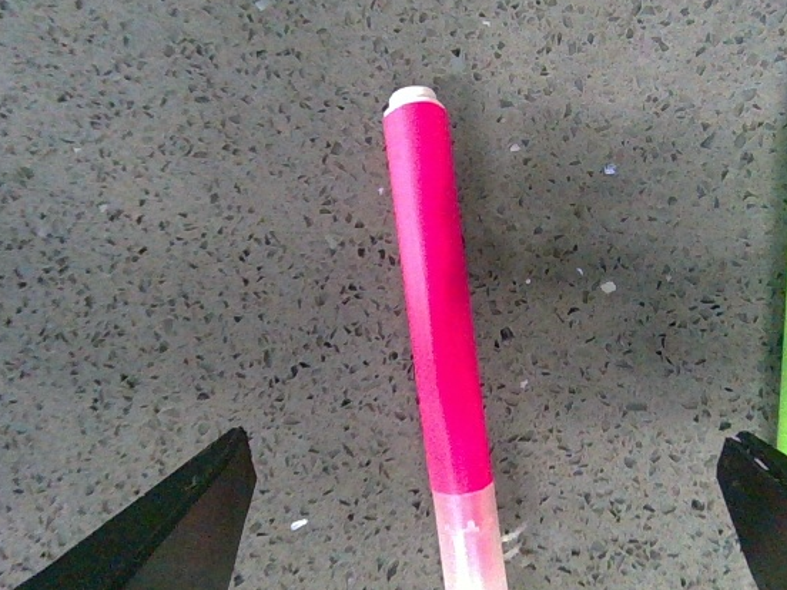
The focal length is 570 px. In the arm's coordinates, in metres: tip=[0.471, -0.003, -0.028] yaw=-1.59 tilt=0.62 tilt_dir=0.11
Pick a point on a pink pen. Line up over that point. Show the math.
Pink pen: at (417, 127)
Spot straight below the gripper: (473, 431)
Offset right in the image: about -0.014 m
Offset up in the image: about 0.069 m
Image right, in the arm's axes = (cos(yaw), sin(yaw)) = (cos(-1.59), sin(-1.59)) = (-0.019, -1.000)
Image up, in the arm's axes = (-sin(yaw), cos(yaw)) = (1.000, -0.019)
Move = offset right * image right + offset up * image up = -0.014 * (-0.019, -1.000) + 0.069 * (1.000, -0.019) = (0.069, 0.013) m
Target = tip + move = (0.471, -0.003) + (0.069, 0.013) = (0.540, 0.010) m
Length of the move = sqrt(0.069^2 + 0.013^2) = 0.070 m
Lined up already (within 0.02 m)? 0.070 >= 0.02, so no
